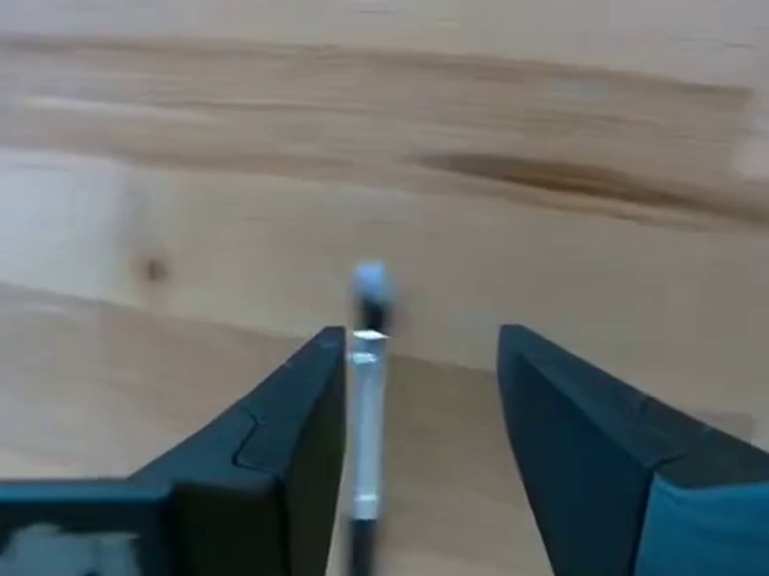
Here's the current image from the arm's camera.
Is the gripper pointing at the brush @ [366, 393] tightly enough, meaning within 1 centimetre? True or false? Answer: False.
What distance is the brush @ [366, 393] from the camera at? Give it in cm. A rough figure will do. Answer: Approximately 13 centimetres.
